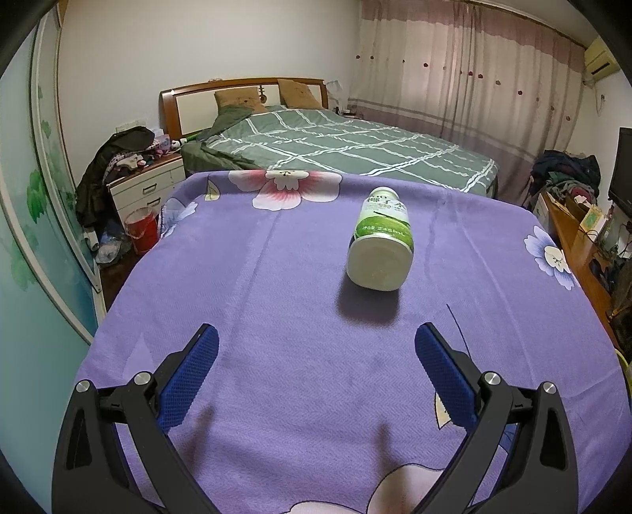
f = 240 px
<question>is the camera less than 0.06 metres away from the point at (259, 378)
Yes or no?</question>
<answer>no</answer>
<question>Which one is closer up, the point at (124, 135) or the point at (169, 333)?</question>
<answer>the point at (169, 333)</answer>
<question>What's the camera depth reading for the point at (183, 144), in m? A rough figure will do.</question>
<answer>1.53 metres</answer>
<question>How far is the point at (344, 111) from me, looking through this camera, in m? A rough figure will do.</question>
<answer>2.85 metres</answer>
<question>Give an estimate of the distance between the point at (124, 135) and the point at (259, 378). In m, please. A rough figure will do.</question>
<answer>1.84 metres</answer>
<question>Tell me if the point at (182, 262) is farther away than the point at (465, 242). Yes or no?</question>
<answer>no</answer>
